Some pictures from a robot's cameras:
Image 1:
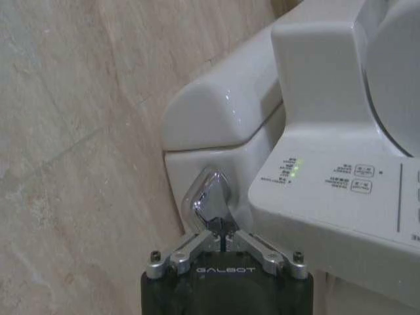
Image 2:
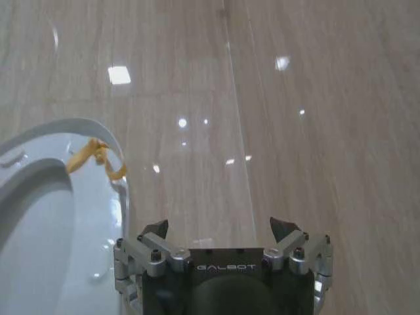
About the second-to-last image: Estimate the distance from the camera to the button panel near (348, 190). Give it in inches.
6.0 inches

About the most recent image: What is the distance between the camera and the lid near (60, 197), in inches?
16.7 inches

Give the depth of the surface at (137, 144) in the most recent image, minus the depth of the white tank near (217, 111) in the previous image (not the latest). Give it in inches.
16.1 inches

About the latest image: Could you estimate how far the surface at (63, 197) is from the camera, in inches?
16.7 inches

